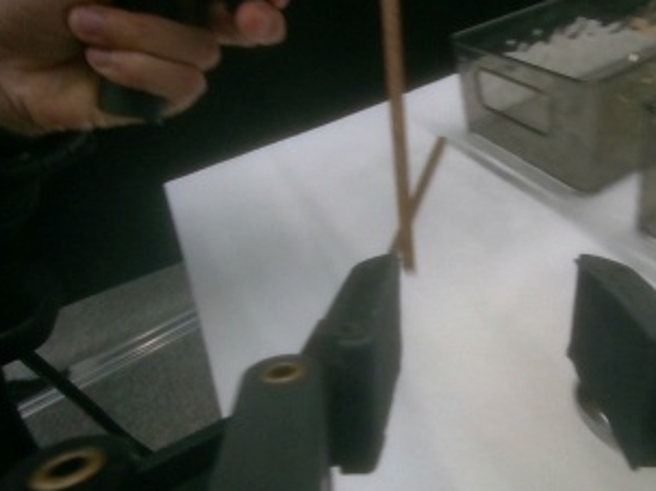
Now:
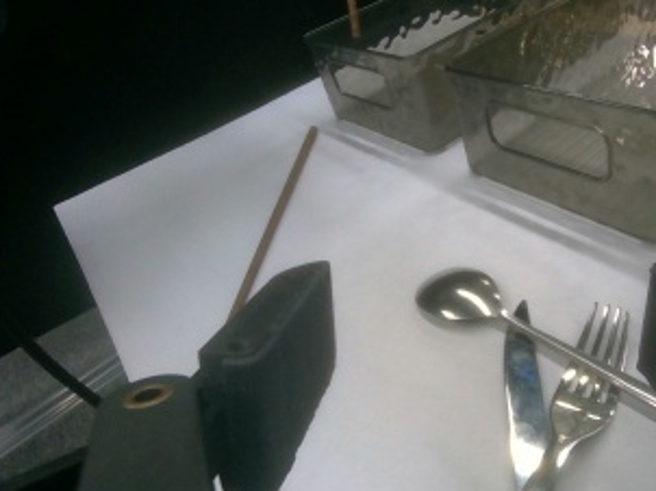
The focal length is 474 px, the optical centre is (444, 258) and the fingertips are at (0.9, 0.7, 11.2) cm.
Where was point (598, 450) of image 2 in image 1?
out of view
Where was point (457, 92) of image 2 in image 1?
[645, 134]
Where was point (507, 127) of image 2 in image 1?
out of view
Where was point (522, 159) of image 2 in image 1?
out of view
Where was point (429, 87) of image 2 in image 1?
[602, 120]
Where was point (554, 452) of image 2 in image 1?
out of view
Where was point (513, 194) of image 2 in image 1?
out of view
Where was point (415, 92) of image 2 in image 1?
[584, 122]
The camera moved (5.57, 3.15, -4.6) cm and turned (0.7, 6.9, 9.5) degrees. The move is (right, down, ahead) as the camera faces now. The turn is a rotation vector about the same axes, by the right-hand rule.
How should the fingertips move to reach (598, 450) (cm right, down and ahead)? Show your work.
In image 1: out of view, so can't triangulate
Estimated depth ≈ 17.9 cm
Right of the camera = (x − centre x) × depth ÷ focal length = (598 − 444) × 17.9 ÷ 474 = 5.8 cm
Down from the camera = (y − centre y) × depth ÷ focal length = (450 − 258) × 17.9 ÷ 474 = 7.3 cm
From the fingertips = (right, down, depth) − fingertips = (5.8, 7.3, 17.9) − (0.9, 0.7, 11.2) = (4.9, 6.6, 6.7) cm
Between the fingers? no
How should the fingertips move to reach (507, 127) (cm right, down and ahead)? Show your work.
In image 1: out of view, so can't triangulate
Estimated depth ≈ 27.6 cm
Right of the camera = (x − centre x) × depth ÷ focal length = (507 − 444) × 27.6 ÷ 474 = 3.7 cm
Down from the camera = (y − centre y) × depth ÷ focal length = (127 − 258) × 27.6 ÷ 474 = -7.6 cm
From the fingertips = (right, down, depth) − fingertips = (3.7, -7.6, 27.6) − (0.9, 0.7, 11.2) = (2.8, -8.3, 16.4) cm
Between the fingers? no
